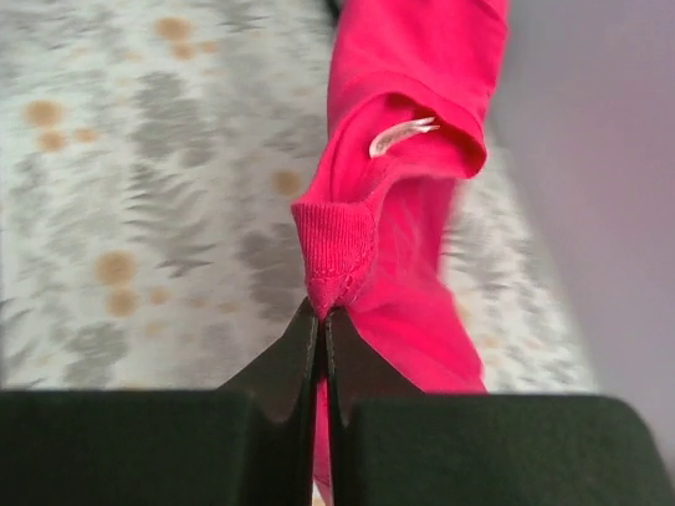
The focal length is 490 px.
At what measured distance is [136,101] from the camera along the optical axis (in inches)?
23.79

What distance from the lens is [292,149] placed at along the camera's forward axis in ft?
2.133

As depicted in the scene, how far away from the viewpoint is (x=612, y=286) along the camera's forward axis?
69.3 centimetres

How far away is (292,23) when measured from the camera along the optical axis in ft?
2.405

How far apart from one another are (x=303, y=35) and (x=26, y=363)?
569mm

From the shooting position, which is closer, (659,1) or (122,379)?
(122,379)

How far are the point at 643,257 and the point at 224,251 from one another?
541 millimetres

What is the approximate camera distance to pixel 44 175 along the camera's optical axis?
536 mm

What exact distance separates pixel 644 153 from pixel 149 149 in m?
0.624

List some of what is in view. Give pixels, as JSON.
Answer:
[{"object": "small white neck label", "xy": [398, 137]}]

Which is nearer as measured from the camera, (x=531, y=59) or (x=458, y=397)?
(x=458, y=397)

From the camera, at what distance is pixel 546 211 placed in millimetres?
754

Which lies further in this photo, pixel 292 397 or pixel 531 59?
pixel 531 59

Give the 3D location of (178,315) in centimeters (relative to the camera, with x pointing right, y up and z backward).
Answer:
(-17.3, -6.8, -52.8)

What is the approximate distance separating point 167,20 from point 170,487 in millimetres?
752

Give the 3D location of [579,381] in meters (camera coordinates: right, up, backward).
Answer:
(0.325, -0.172, -0.661)

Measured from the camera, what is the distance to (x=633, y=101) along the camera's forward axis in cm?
63.0

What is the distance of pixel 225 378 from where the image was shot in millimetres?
521
